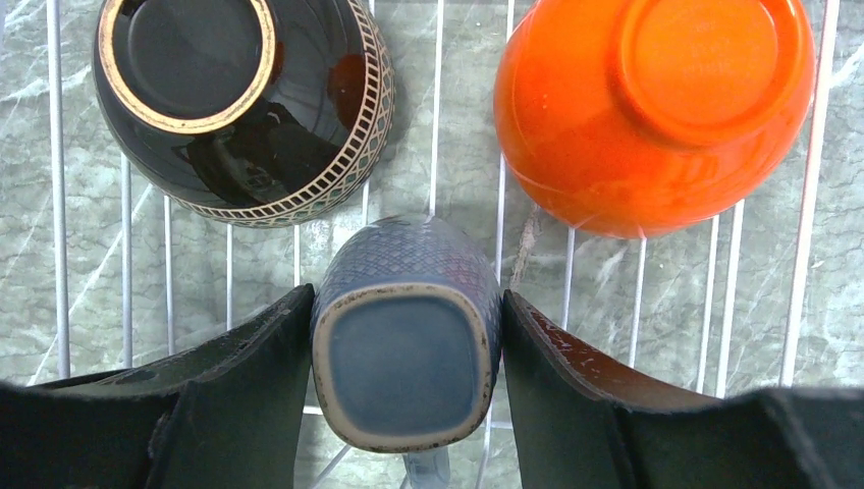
Along the approach axis only, how far from the fingertips to the dark brown bowl @ (234, 102)? About 0.034 meters.
Q: how far are the fingertips from the blue mug @ (406, 372)? About 0.040 meters.
Looking at the image, how far left or right of the fingertips is the dark brown bowl @ (234, 102)? 0.052 meters left.
Which side would I find the orange bowl @ (652, 102) on relative to my fingers, left or right? Right.
Sideways adjustment for the dish rack @ (438, 132)? 0.009 meters right.
